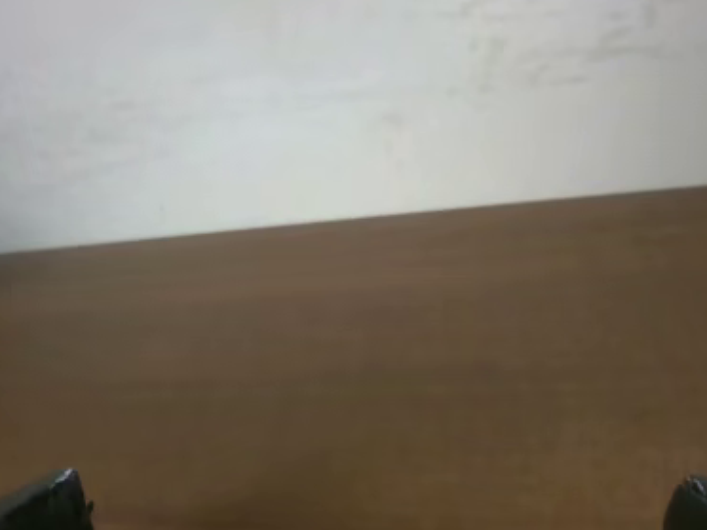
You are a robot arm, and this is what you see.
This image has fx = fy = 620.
1. How far away does point column 314, row 278 sit from the point where this was shot? In centimetres, please. A rough figure will do.
54
2. What's the distance to point column 369, row 6 from the camera position? In centimetres, please. A rough figure will do.
55
3. What depth would a depth sensor at the camera report for point column 10, row 274? In centimetres, please. A rough figure will do.
69
4. What's the distance to point column 327, row 329 from the camera position? In centimetres, please. A rough figure will do.
47
